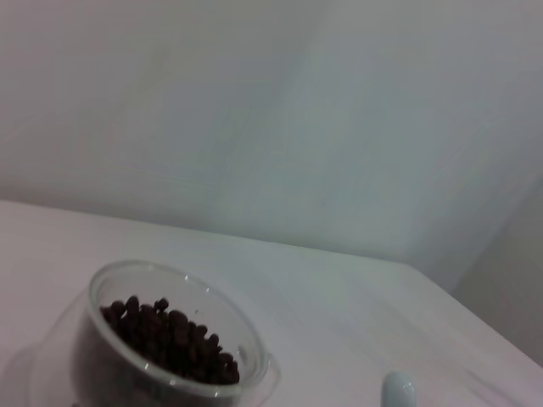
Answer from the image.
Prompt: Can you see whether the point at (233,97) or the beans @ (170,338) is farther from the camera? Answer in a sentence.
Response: That's the point at (233,97).

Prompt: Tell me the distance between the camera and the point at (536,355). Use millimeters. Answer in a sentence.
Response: It's roughly 991 mm from the lens.

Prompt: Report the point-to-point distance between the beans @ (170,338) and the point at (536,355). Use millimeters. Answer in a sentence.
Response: They're about 961 mm apart.

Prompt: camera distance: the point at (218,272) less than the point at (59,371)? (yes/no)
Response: No.

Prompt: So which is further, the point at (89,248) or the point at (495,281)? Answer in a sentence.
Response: The farther one is the point at (495,281).

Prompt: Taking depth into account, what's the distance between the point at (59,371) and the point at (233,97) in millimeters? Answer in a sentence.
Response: The distance is about 294 mm.

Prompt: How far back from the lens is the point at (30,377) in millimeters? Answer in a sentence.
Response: It's roughly 266 mm from the lens.

